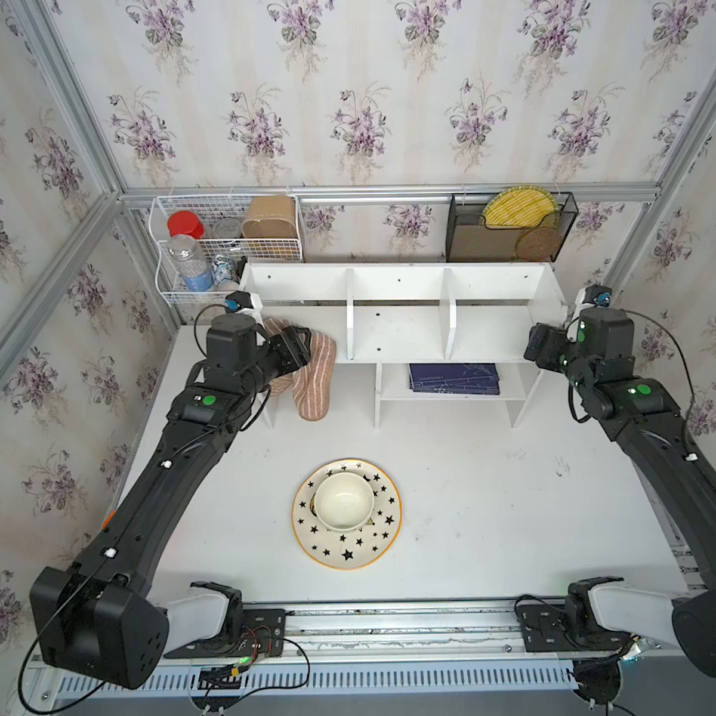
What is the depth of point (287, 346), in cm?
66.7
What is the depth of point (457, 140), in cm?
91.5
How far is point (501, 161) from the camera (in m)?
0.951
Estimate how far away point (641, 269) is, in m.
1.080
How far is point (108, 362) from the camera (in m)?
0.960
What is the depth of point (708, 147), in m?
0.874
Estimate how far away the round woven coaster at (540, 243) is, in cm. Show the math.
Real size ≈ 10.0 cm
Opposite edges: (518, 243), (562, 243)
Apparent size = 562 − 518 = 44 px
Focal length ≈ 440 px
Depth = focal length × real size / apparent size = 440 × 10.0 / 44 = 100.0 cm
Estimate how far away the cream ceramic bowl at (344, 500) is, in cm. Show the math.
Real size ≈ 11.9 cm
Opposite edges: (314, 500), (374, 500)
Apparent size = 374 − 314 = 60 px
Depth = focal length × real size / apparent size = 440 × 11.9 / 60 = 87.3 cm
